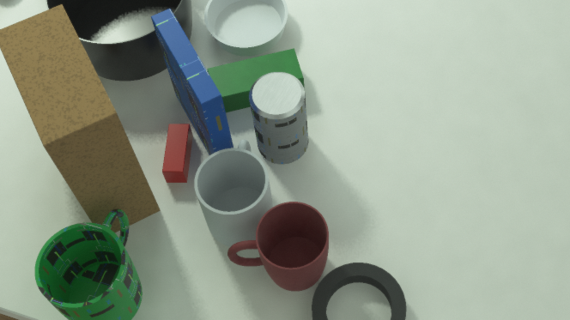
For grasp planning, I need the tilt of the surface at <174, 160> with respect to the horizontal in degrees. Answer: About 0 degrees.
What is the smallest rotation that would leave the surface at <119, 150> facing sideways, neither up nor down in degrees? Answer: About 0 degrees.
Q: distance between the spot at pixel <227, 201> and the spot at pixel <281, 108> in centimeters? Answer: About 15cm.
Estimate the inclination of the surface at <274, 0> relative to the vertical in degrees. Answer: About 14 degrees.
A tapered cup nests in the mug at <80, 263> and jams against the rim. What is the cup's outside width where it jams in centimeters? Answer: About 9cm.
